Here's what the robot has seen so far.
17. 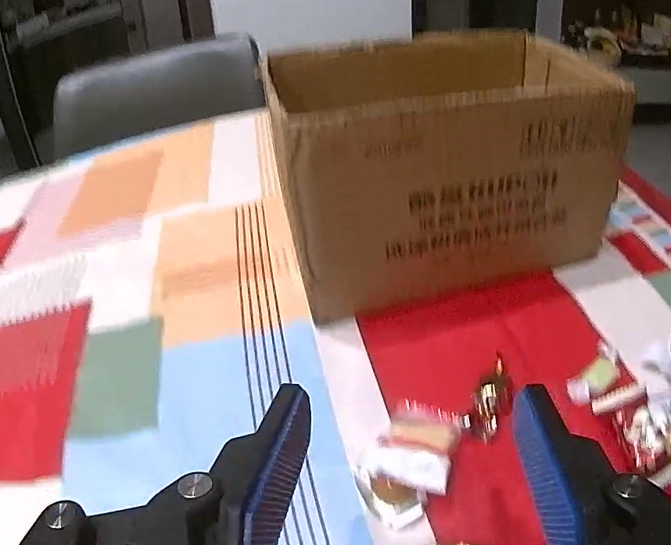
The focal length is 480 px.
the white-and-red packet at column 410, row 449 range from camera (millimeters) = 232
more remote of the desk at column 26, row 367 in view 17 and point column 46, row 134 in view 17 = point column 46, row 134 in view 17
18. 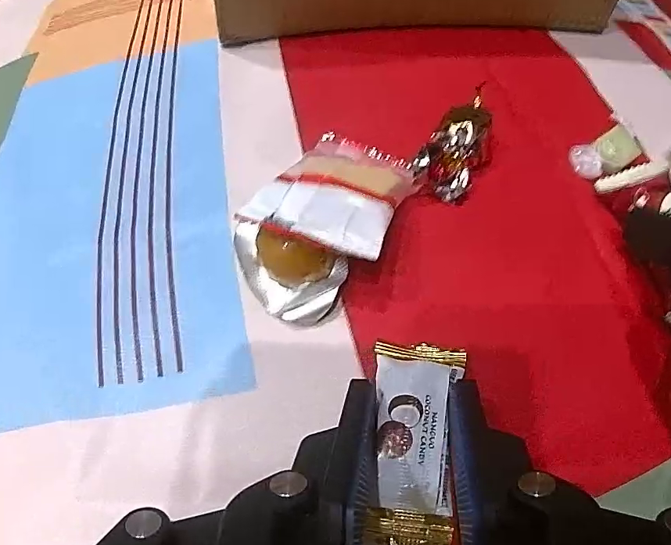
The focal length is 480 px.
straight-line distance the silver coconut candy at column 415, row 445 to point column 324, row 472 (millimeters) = 35
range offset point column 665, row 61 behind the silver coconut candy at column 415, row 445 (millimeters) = 130
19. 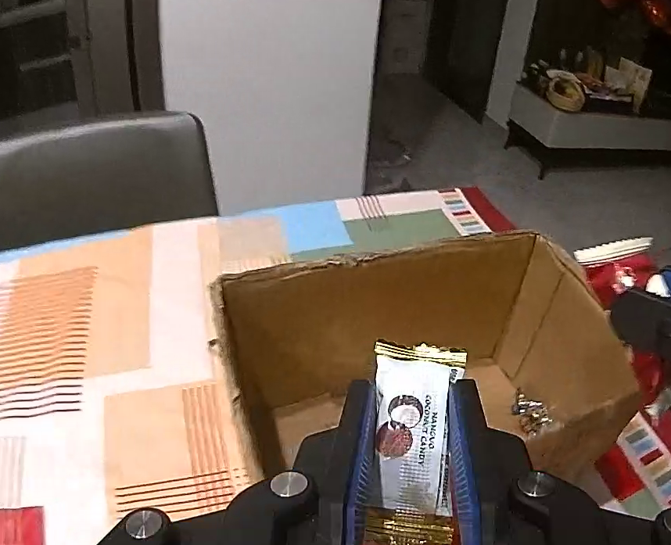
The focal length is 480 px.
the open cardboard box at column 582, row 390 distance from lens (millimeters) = 304
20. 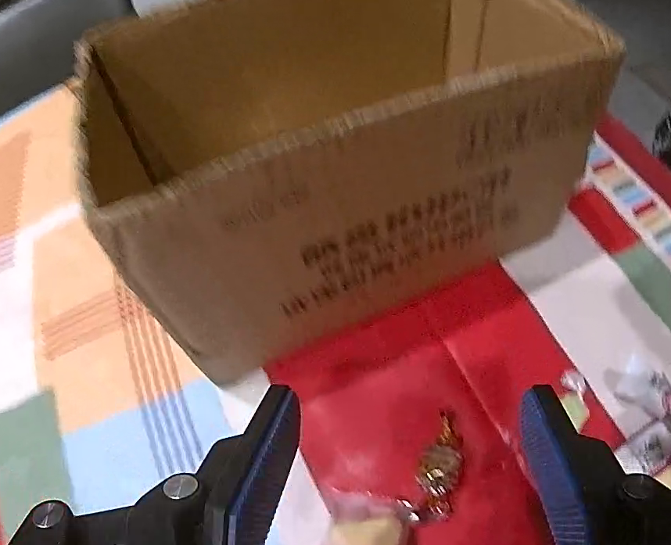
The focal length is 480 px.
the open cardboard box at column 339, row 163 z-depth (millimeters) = 162
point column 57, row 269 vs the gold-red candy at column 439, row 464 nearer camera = gold-red candy at column 439, row 464
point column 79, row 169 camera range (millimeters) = 150
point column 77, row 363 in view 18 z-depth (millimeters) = 135
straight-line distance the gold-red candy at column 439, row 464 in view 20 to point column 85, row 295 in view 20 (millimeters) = 261
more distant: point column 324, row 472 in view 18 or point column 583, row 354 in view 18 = point column 583, row 354 in view 18
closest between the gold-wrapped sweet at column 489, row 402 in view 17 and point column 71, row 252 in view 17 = gold-wrapped sweet at column 489, row 402 in view 17
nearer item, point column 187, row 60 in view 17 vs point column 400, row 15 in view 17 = point column 187, row 60 in view 17
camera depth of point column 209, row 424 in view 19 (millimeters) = 374
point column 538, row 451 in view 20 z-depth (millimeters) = 100
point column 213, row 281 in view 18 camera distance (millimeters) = 150
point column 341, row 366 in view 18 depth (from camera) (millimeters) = 137
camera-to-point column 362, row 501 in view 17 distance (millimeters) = 231
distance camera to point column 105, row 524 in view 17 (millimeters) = 75
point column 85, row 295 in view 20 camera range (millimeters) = 314
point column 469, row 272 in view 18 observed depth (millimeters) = 153
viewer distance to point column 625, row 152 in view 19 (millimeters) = 2406
